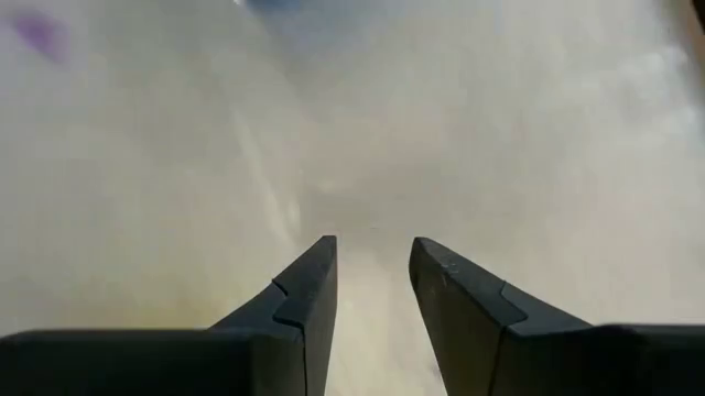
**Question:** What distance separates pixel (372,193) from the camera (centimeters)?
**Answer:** 18.5

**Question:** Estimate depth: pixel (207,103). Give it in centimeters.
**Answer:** 19.1

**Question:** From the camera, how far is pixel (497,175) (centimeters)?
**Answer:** 17.8

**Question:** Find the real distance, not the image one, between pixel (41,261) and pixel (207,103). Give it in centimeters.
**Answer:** 13.6

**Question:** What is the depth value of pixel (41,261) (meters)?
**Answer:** 0.206

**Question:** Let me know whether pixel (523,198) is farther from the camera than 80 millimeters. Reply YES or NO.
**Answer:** YES.

